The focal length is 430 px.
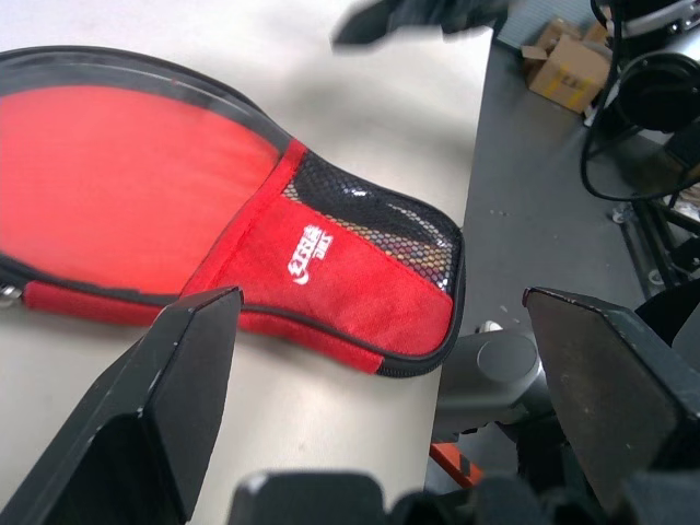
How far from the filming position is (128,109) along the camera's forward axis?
0.247 meters

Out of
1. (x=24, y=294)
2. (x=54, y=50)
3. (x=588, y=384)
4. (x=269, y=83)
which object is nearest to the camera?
(x=588, y=384)

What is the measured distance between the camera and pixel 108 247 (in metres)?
0.193

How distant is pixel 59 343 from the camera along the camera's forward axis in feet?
0.571

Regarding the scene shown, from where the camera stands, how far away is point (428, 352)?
20.9cm

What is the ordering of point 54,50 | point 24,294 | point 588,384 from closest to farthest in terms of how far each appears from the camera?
point 588,384 → point 24,294 → point 54,50

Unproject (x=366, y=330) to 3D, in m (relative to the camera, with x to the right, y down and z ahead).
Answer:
(0.007, 0.031, 0.203)

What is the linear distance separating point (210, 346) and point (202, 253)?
0.428 ft

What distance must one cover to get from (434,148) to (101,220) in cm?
26.3

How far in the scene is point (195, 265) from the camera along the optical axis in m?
0.198

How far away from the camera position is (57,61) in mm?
238

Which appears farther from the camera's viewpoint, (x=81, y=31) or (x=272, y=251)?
(x=81, y=31)

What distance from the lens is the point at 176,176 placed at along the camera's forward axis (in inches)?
9.14

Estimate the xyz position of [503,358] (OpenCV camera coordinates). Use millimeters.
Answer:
(145, 91, 415)

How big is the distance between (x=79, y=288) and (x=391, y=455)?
15.3 cm

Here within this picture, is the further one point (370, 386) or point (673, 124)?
point (673, 124)

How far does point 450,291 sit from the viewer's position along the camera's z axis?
0.766 ft

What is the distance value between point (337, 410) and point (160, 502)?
144mm

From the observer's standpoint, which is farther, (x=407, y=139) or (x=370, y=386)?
(x=407, y=139)

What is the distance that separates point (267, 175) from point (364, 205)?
0.058m

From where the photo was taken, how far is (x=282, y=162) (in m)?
0.255

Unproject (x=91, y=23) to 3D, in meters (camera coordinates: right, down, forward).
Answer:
(-0.183, -0.169, 0.301)
